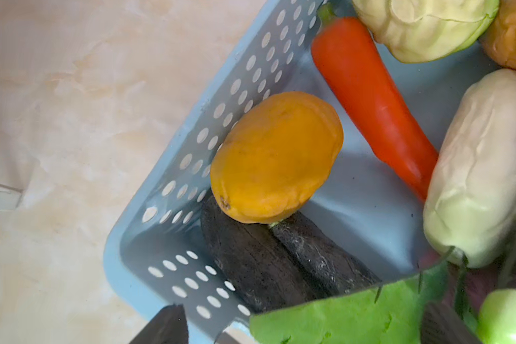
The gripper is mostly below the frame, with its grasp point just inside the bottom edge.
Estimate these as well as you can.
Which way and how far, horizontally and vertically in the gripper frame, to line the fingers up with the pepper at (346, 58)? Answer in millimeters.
The in-plane displacement from the gripper axis to the pepper at (346, 58) amounts to 32 millimeters right and 30 millimeters up.
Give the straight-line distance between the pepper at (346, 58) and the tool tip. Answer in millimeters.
Close to 154 millimeters.
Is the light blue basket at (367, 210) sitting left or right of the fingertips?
Right, no doubt.
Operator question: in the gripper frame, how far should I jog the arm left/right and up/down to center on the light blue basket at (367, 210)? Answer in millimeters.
It's 48 millimeters right and 60 millimeters down in the gripper's frame.
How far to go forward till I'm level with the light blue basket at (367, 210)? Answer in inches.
I'd say 4.8 inches.
